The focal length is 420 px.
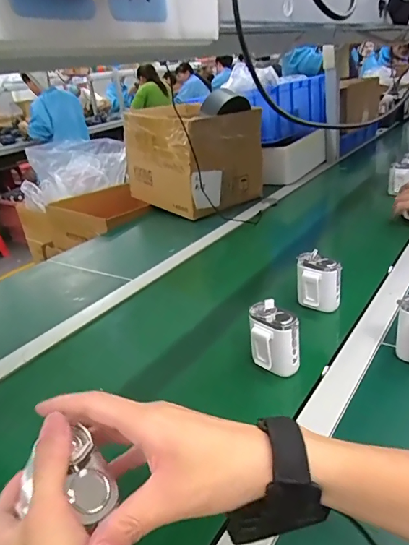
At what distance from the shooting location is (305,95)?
1.481m

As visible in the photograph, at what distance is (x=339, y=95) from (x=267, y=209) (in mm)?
693

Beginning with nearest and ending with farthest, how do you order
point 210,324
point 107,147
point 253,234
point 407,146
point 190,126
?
1. point 210,324
2. point 190,126
3. point 253,234
4. point 107,147
5. point 407,146

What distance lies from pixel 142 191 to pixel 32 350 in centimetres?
76.4

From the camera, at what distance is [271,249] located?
1251mm

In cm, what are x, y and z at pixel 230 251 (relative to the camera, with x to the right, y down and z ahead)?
(7.0, -5.5, 112.4)

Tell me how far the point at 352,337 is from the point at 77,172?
1308 mm

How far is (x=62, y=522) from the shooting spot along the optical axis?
238mm

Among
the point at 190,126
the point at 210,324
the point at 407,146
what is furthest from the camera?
the point at 407,146

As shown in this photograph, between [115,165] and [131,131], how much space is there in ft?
1.410

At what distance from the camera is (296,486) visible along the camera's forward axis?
9.90 inches

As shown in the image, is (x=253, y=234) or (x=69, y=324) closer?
(x=69, y=324)

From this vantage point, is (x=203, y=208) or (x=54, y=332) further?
(x=203, y=208)

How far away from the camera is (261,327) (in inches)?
21.27

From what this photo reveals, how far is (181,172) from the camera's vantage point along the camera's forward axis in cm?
112.9

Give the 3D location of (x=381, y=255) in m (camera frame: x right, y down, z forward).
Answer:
(0.454, -0.043, 1.084)

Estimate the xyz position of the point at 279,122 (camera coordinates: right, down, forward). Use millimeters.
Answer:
(245, -491, 1387)

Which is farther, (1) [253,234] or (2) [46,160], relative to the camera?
(2) [46,160]

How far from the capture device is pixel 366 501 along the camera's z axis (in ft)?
0.879

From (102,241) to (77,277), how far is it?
25.6cm

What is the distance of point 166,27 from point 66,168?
59.58 inches

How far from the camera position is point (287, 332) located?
0.527m

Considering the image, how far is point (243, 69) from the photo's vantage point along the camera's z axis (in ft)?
4.151
